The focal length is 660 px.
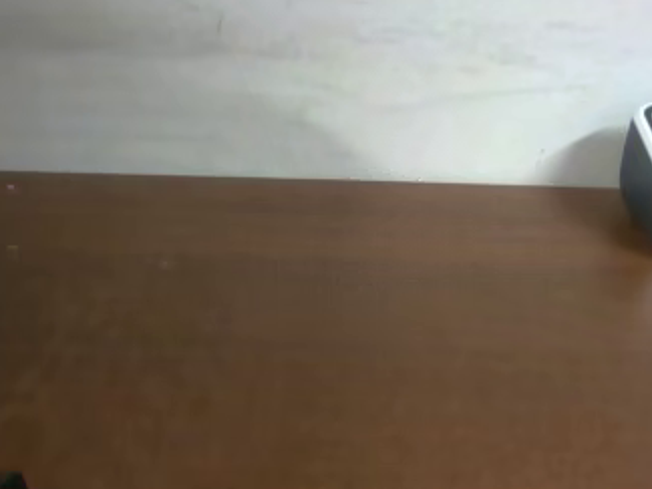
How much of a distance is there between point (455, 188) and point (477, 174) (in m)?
0.028

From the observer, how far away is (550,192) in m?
0.604

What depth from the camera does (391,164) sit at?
24.64 inches

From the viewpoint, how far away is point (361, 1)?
56.2 cm

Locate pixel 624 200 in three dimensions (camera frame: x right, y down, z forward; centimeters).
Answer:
(26.5, -3.9, 56.7)

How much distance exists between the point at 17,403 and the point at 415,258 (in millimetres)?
284

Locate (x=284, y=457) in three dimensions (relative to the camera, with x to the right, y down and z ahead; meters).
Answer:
(-0.020, 0.106, 0.322)

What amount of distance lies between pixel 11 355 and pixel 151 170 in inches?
11.43

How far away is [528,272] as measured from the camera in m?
0.477

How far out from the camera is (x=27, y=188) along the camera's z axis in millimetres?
622

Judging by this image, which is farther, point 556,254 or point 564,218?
point 564,218

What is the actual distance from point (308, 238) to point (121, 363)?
0.191 m

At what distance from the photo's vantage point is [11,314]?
43.7 centimetres

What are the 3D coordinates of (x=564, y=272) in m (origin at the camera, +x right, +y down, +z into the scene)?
(0.178, 0.021, 0.476)

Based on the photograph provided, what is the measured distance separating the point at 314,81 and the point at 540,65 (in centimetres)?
20.0

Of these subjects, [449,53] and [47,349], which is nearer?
[47,349]

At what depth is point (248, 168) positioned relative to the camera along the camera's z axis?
0.641 metres

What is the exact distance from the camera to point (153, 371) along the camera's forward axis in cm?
38.3

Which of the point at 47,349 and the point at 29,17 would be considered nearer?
the point at 47,349

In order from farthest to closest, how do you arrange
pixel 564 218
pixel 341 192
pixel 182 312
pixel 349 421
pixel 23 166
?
pixel 23 166
pixel 341 192
pixel 564 218
pixel 182 312
pixel 349 421

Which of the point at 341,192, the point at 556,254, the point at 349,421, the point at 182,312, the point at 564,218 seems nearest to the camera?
the point at 349,421

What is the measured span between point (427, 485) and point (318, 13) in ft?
1.360

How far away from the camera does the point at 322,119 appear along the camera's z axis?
61.3 centimetres
